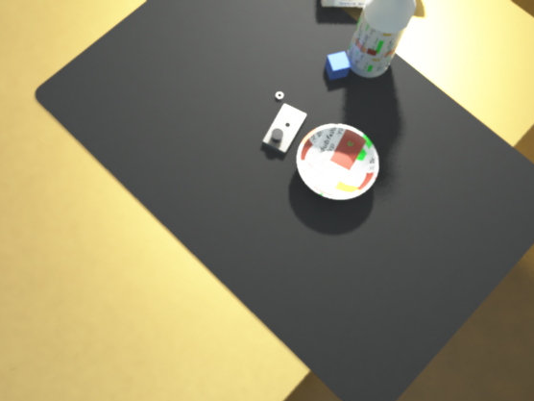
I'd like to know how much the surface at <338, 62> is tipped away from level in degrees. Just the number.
1
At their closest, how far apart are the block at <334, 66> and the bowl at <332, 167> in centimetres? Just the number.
9.1
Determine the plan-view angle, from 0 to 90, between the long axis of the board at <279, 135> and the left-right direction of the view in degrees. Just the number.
63
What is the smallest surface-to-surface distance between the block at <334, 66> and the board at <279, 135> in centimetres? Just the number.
7.4
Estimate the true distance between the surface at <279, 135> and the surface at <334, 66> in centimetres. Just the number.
13.7
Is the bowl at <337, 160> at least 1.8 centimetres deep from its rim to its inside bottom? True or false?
true
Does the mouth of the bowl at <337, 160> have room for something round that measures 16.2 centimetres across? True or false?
false
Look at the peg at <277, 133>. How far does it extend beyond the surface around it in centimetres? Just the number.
1.2
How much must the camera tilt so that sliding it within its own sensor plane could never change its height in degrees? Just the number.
21
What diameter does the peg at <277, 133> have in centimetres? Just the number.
1.8
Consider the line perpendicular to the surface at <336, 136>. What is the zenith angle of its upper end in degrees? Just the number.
47
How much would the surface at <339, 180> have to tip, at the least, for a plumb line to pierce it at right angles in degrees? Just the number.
0
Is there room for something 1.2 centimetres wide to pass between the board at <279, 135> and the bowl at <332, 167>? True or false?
true
